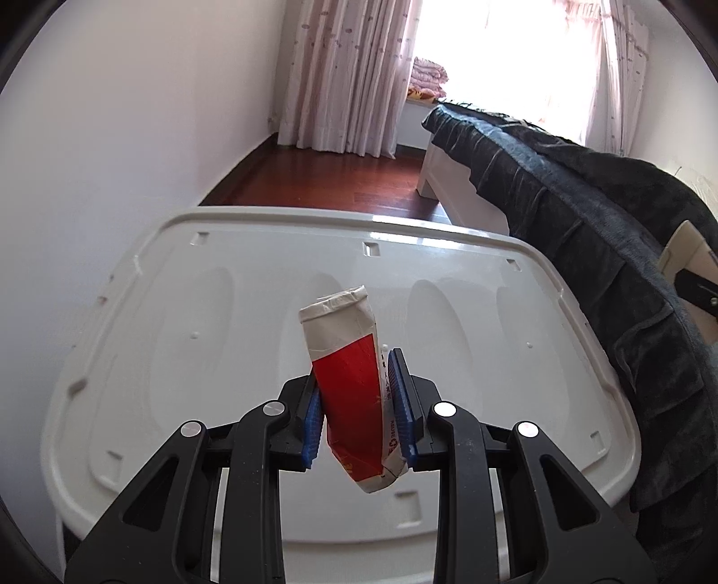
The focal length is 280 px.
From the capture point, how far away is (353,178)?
1405mm

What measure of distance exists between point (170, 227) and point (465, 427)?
406 millimetres

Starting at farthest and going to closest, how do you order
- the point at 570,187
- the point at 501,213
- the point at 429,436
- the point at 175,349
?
the point at 501,213
the point at 570,187
the point at 175,349
the point at 429,436

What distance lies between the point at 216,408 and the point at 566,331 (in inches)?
15.84

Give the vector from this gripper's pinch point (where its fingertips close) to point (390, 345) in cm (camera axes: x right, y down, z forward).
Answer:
(2.6, 1.3, 11.6)

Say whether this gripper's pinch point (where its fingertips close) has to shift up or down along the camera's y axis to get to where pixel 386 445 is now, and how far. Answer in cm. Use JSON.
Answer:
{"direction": "down", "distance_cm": 2.1}

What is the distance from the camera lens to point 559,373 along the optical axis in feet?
0.80

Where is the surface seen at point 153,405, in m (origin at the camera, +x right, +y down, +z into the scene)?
(-0.165, 0.090, 0.159)

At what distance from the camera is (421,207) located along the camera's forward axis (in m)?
1.27

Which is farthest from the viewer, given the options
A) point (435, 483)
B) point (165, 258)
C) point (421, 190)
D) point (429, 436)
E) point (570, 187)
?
point (421, 190)

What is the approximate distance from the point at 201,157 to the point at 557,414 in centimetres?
114.9

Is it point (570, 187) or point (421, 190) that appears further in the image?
point (421, 190)

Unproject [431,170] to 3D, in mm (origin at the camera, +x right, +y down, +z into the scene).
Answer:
(334, -577, 1188)

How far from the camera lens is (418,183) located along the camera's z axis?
140.5 cm

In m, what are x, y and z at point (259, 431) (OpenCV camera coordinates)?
(-0.028, 0.038, 0.065)

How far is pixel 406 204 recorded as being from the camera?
4.181 feet

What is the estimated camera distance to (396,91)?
4.635ft

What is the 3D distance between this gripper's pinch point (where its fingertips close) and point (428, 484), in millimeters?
117

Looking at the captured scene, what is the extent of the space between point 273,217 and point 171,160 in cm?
59.2

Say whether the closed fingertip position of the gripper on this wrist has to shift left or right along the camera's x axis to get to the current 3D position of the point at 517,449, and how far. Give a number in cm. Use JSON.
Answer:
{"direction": "right", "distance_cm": 4.1}

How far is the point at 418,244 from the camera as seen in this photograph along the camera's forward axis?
0.37 m

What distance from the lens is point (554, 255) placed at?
0.40 metres

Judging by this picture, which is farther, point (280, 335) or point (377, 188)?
point (377, 188)

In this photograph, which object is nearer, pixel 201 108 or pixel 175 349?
pixel 175 349

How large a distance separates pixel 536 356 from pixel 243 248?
363 mm

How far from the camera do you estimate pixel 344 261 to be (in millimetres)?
318

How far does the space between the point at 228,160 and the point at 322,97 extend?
0.79 meters
